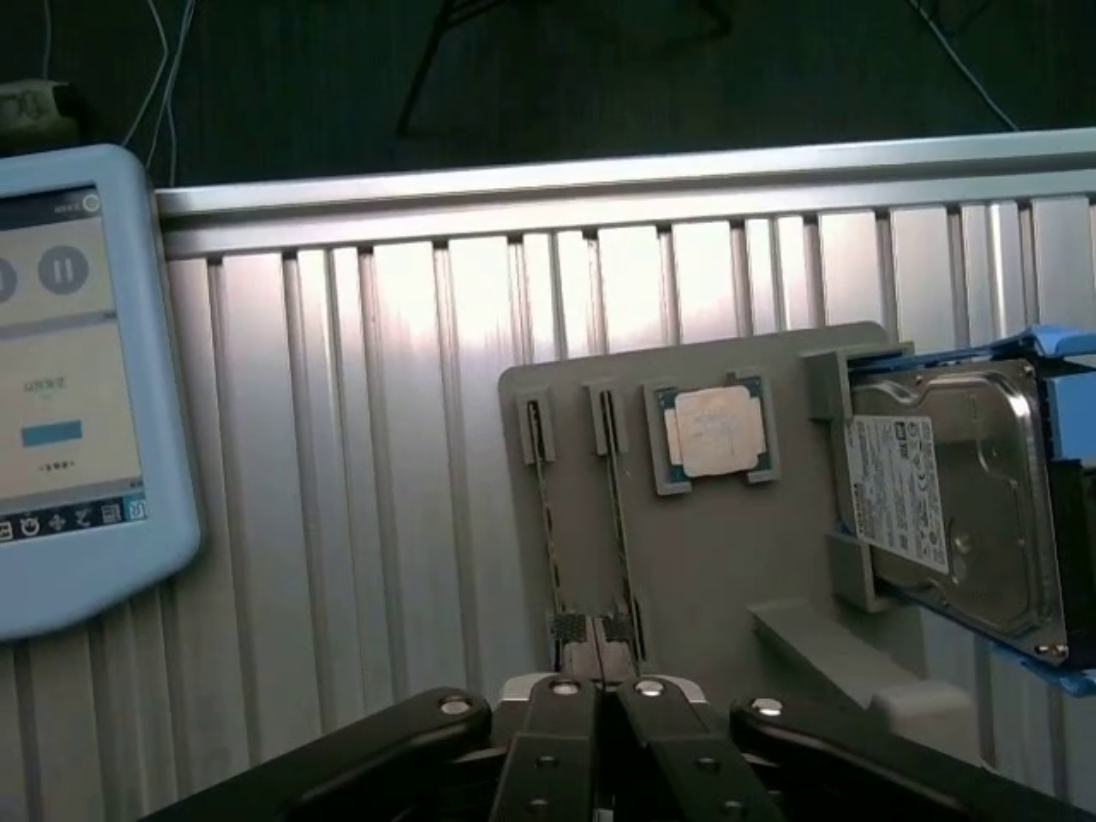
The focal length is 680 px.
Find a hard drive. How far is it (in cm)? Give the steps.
Position in the image: (968, 444)
Edge pixels: (970, 350), (970, 625)
Span in the image = 625 − 350 = 275 px
True span ≈ 10.3 cm
Depth = focal length × true span ÷ span in the image = 680 × 10.3 ÷ 275 = 25.5 cm
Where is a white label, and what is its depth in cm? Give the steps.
Position in the image: (893, 452)
Edge pixels: (886, 416), (903, 556)
Span in the image = √((903 − 886)² + (556 − 416)²) = 141 px
True span ≈ 6.1 cm
Depth = focal length × true span ÷ span in the image = 680 × 6.1 ÷ 141 = 29.4 cm
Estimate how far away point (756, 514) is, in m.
0.35
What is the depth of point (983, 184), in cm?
36.5
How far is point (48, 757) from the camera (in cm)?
35.3
